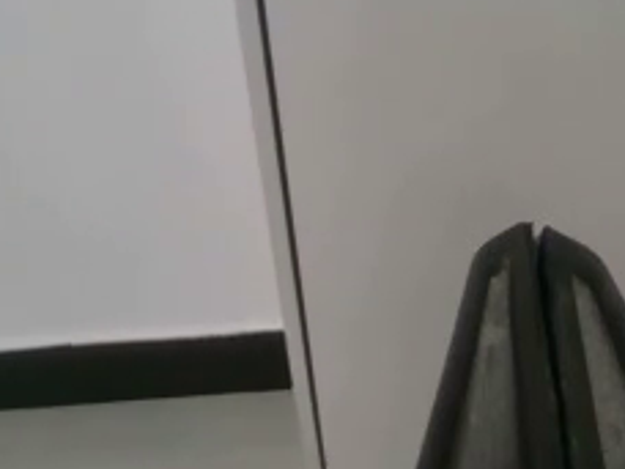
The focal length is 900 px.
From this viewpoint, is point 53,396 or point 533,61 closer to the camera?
point 533,61

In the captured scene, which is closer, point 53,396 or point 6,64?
point 6,64

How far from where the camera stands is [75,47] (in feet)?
2.182

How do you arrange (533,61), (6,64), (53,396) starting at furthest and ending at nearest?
(53,396) → (6,64) → (533,61)

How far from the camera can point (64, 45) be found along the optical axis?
664mm

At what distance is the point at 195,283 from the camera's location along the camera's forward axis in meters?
0.779

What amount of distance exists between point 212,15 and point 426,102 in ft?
0.975

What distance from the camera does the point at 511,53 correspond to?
1.240 feet

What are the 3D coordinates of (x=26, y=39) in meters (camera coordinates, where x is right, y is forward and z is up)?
(-0.190, 0.663, 0.131)

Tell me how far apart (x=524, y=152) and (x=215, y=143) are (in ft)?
1.126

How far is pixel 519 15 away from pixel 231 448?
52.5 centimetres

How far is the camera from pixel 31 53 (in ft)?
2.196

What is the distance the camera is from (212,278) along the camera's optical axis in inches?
30.59

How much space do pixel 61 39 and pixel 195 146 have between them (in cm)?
11.5

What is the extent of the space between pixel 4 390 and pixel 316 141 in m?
0.538

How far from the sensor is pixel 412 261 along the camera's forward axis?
0.439 m

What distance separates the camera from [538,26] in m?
0.371

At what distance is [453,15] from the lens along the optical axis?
368 millimetres

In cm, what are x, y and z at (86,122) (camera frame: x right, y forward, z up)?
(-15.9, 69.7, 8.1)

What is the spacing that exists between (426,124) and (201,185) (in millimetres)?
355

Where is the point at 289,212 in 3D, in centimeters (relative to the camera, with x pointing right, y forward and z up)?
(-0.9, 42.1, 1.0)

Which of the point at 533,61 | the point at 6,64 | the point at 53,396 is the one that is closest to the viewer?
the point at 533,61

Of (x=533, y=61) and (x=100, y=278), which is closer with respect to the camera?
(x=533, y=61)
